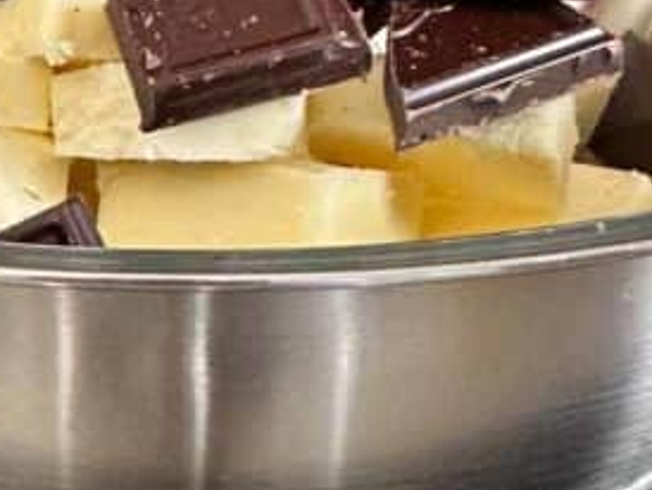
**Question:** distance from camera to the butter cube at 253,205?
1: 17.2 cm
2: 42.2 cm
3: 27.0 cm
4: 11.0 cm
**Answer:** 2

**Question:** how long the butter cube at 253,205 in real life
1: 3.1 cm
2: 4.7 cm
**Answer:** 2

